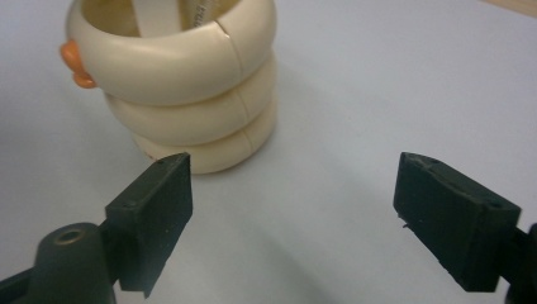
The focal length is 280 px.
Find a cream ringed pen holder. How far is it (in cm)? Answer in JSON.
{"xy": [186, 80], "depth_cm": 11.3}
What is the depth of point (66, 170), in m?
0.19
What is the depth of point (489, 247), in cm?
6.4
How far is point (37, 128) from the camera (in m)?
0.21
